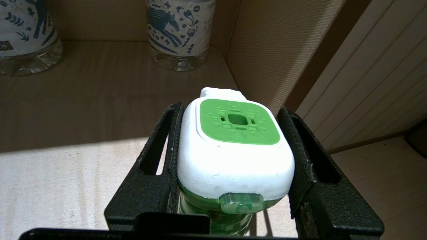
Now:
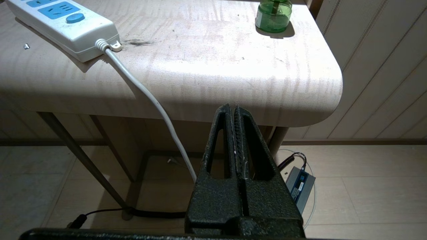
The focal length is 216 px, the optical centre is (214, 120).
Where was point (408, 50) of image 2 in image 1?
[331, 96]
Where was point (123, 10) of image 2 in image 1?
out of view
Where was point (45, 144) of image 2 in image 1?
out of view
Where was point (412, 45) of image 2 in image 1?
[335, 92]
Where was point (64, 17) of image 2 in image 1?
out of view
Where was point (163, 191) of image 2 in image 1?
out of view
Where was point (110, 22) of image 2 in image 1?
out of view
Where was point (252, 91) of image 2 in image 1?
out of view
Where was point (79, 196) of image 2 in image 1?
out of view
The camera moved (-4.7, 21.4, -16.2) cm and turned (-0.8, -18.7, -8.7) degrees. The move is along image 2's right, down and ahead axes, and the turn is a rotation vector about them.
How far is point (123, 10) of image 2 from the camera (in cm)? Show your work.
In image 1: out of view, so can't triangulate
Estimated depth ~ 32.1 cm
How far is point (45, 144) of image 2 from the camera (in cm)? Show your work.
In image 1: out of view, so can't triangulate
Estimated depth ~ 102.3 cm
